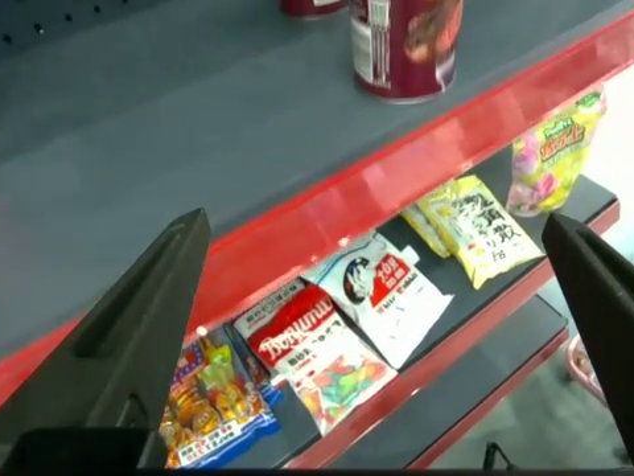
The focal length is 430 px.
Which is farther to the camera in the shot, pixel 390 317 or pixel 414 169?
pixel 390 317

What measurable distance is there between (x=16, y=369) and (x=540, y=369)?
112.2cm

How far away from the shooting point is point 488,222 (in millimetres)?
689

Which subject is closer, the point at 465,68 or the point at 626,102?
the point at 465,68

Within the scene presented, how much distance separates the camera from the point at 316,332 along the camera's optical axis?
58.8cm

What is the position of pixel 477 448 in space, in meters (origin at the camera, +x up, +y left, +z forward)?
(-0.487, -0.372, 0.956)

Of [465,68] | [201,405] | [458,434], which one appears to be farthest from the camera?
[458,434]

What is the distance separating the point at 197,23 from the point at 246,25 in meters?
0.047

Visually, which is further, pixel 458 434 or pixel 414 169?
pixel 458 434

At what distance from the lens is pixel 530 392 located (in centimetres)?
101.3

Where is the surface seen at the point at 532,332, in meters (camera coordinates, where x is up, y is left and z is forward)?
(-0.227, -0.518, 0.988)

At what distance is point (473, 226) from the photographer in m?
0.684

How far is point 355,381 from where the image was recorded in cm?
57.1

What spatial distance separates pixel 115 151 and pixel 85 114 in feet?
0.190

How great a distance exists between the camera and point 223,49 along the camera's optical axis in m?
0.342

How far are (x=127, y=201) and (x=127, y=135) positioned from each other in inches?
2.51

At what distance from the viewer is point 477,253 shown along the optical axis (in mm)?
655

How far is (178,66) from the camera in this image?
1.097 ft

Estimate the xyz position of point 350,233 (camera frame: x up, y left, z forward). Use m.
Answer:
(0.002, -0.020, 0.248)

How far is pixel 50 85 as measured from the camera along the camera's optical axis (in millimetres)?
344

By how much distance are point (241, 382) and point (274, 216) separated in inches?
16.11

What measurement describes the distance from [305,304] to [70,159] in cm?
38.8

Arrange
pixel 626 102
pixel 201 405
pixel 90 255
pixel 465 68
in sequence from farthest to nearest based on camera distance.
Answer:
pixel 626 102 > pixel 201 405 > pixel 465 68 > pixel 90 255
